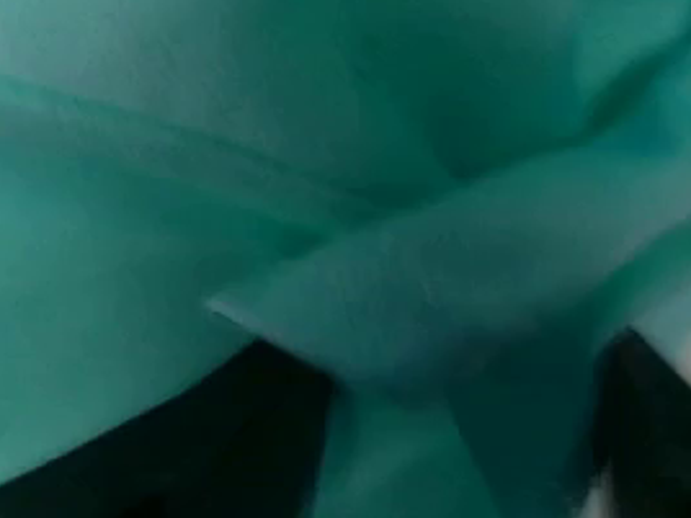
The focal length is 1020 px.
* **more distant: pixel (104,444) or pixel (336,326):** pixel (336,326)
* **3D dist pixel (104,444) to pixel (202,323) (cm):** 4.1
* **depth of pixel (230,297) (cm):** 13.4
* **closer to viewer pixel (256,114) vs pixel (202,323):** pixel (256,114)
